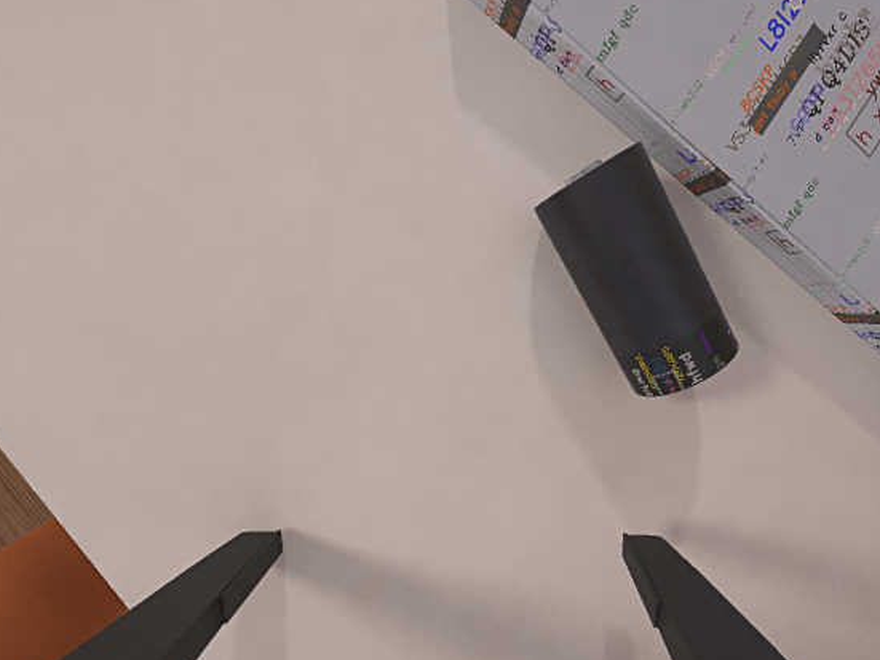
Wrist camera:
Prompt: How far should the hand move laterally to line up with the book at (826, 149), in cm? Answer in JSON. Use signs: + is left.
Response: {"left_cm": -8.9}

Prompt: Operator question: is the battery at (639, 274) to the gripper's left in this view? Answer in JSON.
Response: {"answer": false}

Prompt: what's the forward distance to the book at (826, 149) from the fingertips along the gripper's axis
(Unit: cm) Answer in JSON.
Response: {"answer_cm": 1.7}

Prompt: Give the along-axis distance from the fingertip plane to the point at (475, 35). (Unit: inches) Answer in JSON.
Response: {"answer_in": 0.7}

